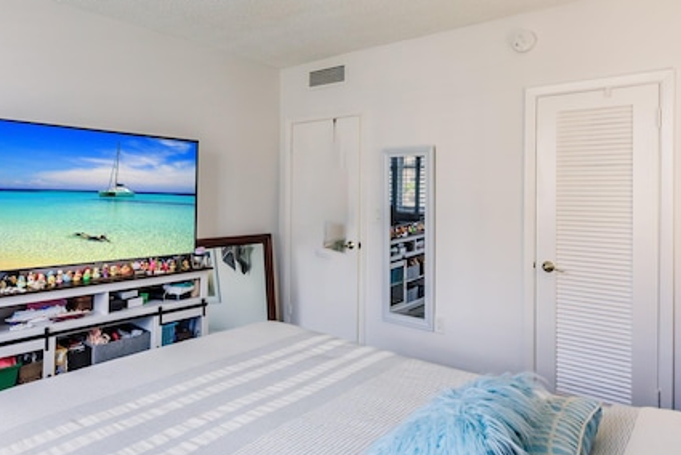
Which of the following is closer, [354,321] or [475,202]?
[475,202]

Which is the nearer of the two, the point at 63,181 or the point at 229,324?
the point at 63,181

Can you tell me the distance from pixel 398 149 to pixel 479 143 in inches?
23.4

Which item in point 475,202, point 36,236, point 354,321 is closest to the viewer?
point 36,236

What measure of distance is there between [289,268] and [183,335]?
4.24 feet

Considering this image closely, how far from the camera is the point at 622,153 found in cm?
276

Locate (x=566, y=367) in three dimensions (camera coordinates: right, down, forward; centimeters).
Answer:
(133, 83, 298)

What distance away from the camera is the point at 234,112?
372 cm

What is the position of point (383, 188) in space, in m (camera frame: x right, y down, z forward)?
(0.32, -0.31, 3.62)

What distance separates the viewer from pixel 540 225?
301 centimetres

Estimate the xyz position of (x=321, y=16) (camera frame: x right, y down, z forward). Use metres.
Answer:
(-0.13, -1.38, 2.91)

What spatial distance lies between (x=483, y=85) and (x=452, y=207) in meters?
0.85

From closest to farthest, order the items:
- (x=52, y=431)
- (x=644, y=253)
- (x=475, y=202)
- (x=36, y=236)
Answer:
(x=52, y=431) → (x=36, y=236) → (x=644, y=253) → (x=475, y=202)

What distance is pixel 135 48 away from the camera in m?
2.95

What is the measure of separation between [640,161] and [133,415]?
2.81 m

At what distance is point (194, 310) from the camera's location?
3.02 m

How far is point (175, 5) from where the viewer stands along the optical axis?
8.67ft

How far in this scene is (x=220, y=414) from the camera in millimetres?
1446

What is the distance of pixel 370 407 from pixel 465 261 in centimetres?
191

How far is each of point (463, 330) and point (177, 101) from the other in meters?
2.64

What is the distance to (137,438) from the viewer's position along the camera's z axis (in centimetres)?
126

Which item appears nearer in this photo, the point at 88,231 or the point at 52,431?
the point at 52,431

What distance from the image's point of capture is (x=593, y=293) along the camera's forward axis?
2.88 meters
